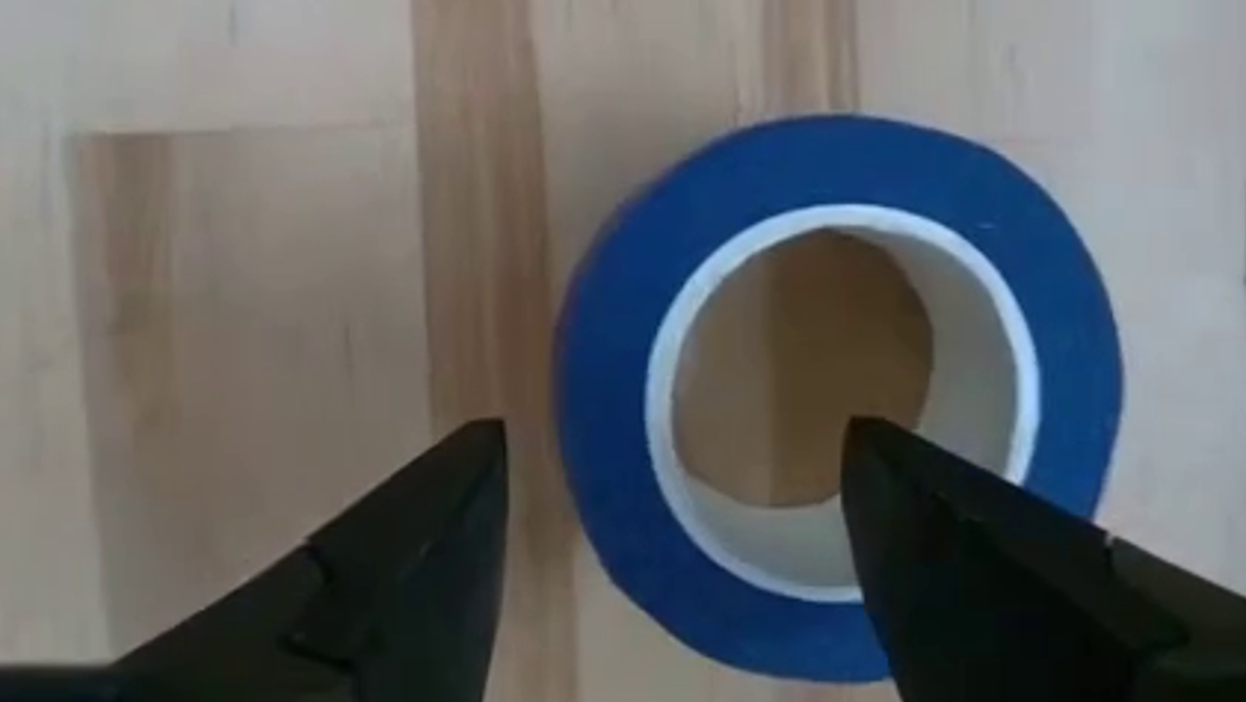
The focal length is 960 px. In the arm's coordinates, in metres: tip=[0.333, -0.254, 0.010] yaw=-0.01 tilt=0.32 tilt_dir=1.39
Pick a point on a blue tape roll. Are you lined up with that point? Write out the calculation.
Blue tape roll: at (735, 573)
Where the gripper would land: (691, 452)
Gap right in the picture ≈ 0.003 m
Gap up in the picture ≈ -0.012 m
Picture right, in the arm's axes = (cos(yaw), sin(yaw)) = (cos(-0.01), sin(-0.01)) = (1.000, -0.010)
Picture up, in the arm's axes = (-sin(yaw), cos(yaw)) = (0.010, 1.000)
Move = gap right * picture right + gap up * picture up = 0.003 * (1.000, -0.010) + (-0.012) * (0.010, 1.000) = (0.003, -0.012) m
New position = tip + move = (0.333, -0.254) + (0.003, -0.012) = (0.336, -0.266) m
Distance to move = sqrt(0.003^2 + (-0.012)^2) = 0.012 m
Lined up (within 0.02 m)? 0.012 < 0.02, so yes
